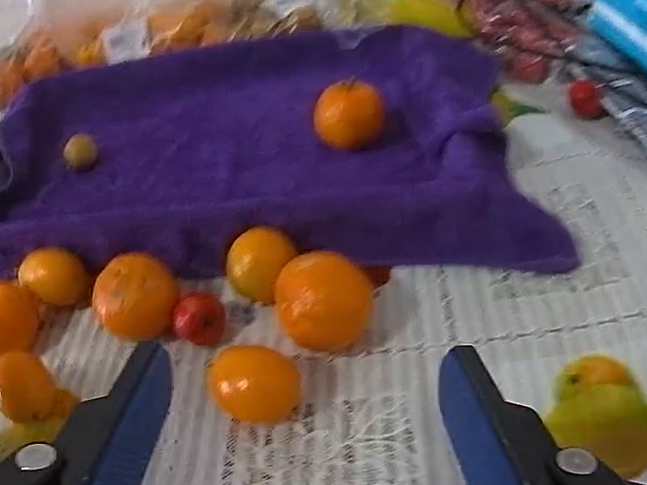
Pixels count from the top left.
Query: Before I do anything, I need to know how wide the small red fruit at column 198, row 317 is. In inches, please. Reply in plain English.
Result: The small red fruit at column 198, row 317 is roughly 0.9 inches across.
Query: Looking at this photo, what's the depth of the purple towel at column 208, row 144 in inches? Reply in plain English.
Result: The camera is separated from the purple towel at column 208, row 144 by 14.2 inches.
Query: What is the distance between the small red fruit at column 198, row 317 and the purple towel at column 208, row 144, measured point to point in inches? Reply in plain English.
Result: The distance from the small red fruit at column 198, row 317 to the purple towel at column 208, row 144 is 6.3 inches.
